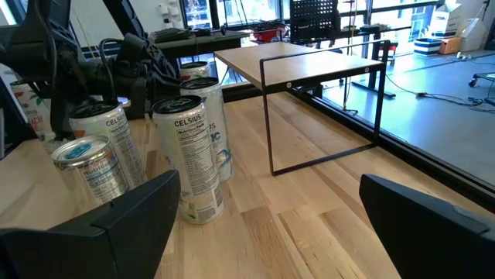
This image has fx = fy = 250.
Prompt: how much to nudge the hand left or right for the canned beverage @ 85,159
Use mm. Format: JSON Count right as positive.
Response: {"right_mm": -168}

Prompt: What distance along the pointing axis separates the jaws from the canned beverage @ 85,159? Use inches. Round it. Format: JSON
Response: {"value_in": 5}

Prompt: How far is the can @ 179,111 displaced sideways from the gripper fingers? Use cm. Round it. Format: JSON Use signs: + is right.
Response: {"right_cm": -8}

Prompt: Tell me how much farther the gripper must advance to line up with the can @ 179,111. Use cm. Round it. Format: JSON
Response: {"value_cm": 15}

